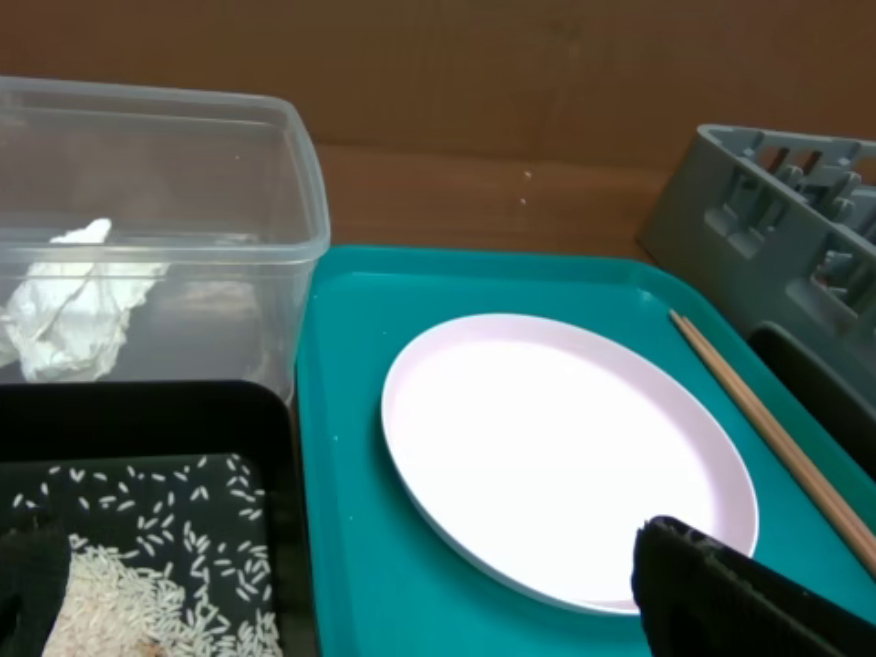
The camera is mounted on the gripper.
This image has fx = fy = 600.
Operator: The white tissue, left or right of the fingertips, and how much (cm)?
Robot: Left 13cm.
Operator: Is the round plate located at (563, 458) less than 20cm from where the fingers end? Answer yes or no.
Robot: No.
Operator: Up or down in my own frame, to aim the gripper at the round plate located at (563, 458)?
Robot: Down.
